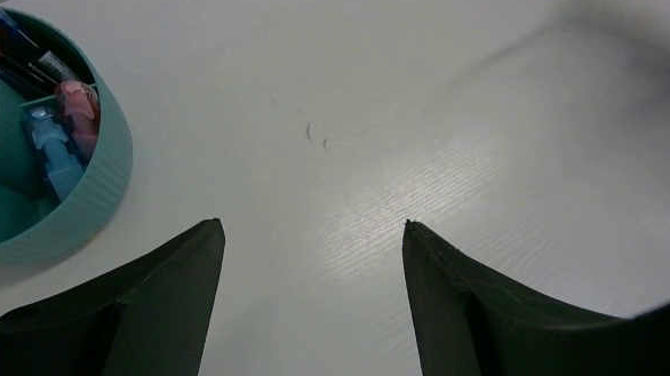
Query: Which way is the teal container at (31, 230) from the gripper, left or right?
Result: left
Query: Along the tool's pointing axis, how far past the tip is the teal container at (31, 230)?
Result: 4.7 cm
